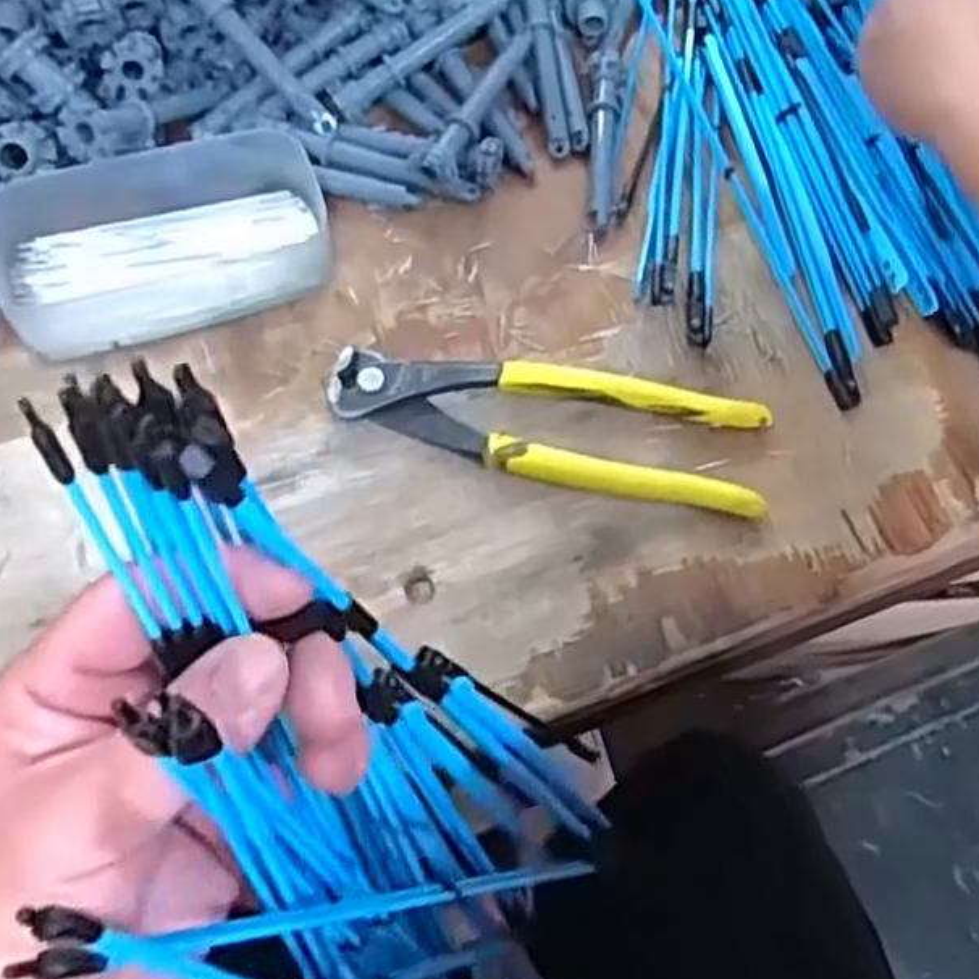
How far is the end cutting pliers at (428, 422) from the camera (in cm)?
39.1
